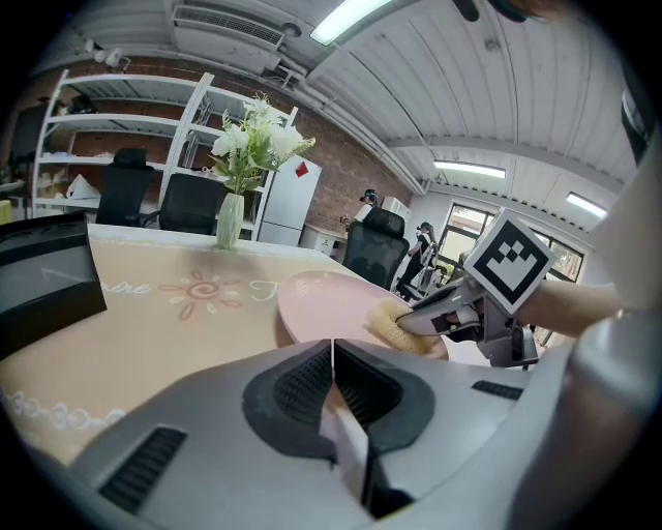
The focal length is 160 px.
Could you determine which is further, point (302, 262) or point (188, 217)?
point (188, 217)

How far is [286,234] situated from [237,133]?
5.673 ft

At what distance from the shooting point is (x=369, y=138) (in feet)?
7.23

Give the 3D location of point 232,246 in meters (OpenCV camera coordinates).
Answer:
(-0.233, -0.041, 0.335)

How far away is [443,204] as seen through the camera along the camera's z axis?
3.38 metres

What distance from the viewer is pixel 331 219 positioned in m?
2.88

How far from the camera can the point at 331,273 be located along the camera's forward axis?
31.5 cm

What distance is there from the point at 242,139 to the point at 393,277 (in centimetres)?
124.6

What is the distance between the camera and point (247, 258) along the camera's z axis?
0.32m

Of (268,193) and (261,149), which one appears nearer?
(261,149)

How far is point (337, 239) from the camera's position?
8.070 ft

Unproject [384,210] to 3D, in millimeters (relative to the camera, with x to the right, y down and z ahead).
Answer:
(435, -434, 1194)

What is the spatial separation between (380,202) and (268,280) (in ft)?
12.01

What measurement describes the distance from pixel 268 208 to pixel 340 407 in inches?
72.10

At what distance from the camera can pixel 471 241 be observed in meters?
3.02

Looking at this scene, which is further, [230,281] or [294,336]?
[230,281]

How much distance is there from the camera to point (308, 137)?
200.8 centimetres

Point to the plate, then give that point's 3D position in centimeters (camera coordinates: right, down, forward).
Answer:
[321, 301], at (-1.5, 6.1, 24.9)
